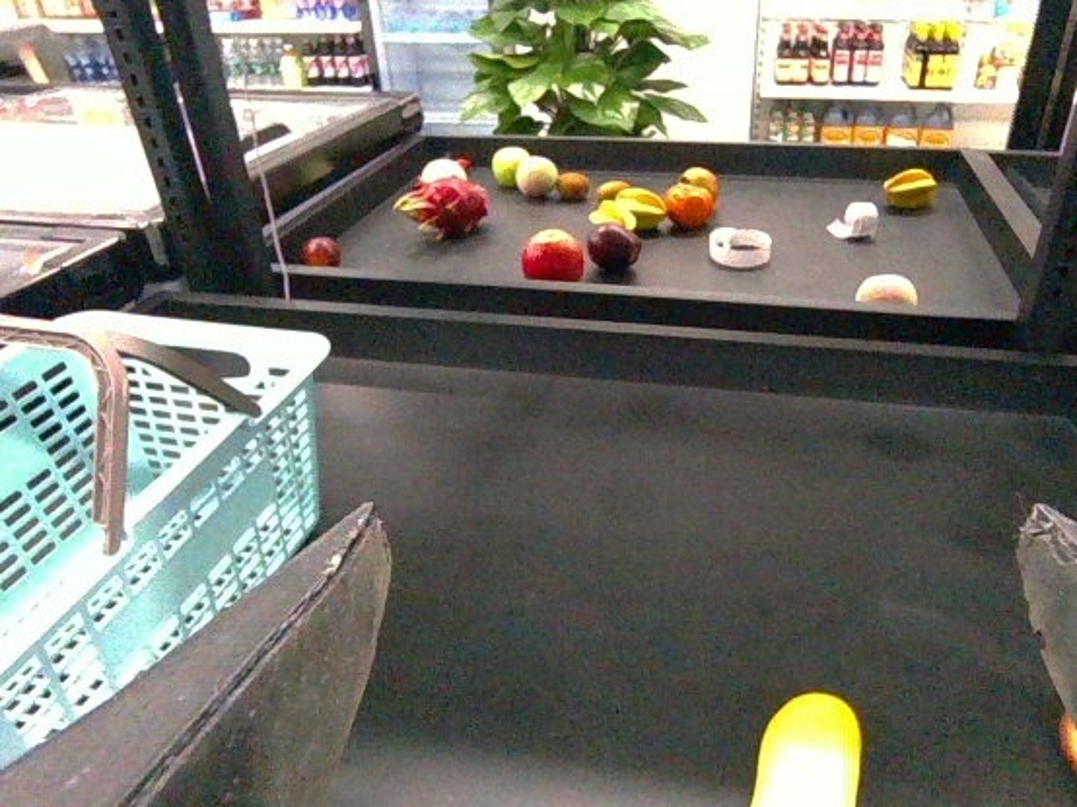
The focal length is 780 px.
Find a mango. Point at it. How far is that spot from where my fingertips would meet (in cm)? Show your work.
Where the fingertips would meet: at (683, 523), depth ≈ 10.0 cm
Mango: at (807, 751), depth ≈ 48.9 cm
Ahead = object depth - fingertip depth = 48.9 - 10.0 = 38.9 cm
Right of the fingertips ≈ 11.0 cm
Down from the fingertips ≈ 23.3 cm
Total distance = sqrt(ahead^2 + right^2 + down^2) = sqrt(38.9^2 + 11.0^2 + 23.3^2) = 46.7 cm
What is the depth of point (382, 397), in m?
0.915
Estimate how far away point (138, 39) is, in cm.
83.8
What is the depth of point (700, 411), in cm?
88.0
